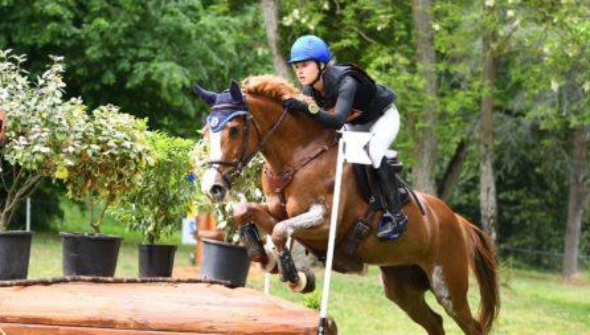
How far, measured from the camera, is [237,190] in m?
16.6

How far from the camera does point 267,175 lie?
12.7m

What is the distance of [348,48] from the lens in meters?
40.5

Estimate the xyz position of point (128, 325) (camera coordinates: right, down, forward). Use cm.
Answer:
(-76, 72, 990)

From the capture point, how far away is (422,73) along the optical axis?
38999 millimetres

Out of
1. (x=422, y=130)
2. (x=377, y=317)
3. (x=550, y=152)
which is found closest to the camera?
(x=377, y=317)

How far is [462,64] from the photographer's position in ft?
130

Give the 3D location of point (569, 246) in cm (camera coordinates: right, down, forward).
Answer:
(727, 210, 5750)

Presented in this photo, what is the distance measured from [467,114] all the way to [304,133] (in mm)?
43919

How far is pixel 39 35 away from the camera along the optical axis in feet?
141

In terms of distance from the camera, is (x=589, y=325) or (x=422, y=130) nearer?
(x=589, y=325)

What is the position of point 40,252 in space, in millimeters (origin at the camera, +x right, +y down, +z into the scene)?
(-4591, 1526, 38976)

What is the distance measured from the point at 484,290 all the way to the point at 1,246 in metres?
4.41

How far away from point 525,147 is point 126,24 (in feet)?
64.8

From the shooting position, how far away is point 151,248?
15.6 metres

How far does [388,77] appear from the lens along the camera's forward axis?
37.4m

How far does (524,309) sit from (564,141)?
23.0 meters

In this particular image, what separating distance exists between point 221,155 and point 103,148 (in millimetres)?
2975

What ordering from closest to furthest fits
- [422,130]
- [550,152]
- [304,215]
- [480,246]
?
[304,215]
[480,246]
[422,130]
[550,152]

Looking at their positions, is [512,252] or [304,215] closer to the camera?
[304,215]

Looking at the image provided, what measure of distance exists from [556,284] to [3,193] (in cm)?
1643

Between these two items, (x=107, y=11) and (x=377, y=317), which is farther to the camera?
(x=107, y=11)

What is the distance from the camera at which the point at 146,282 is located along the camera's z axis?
1238 centimetres
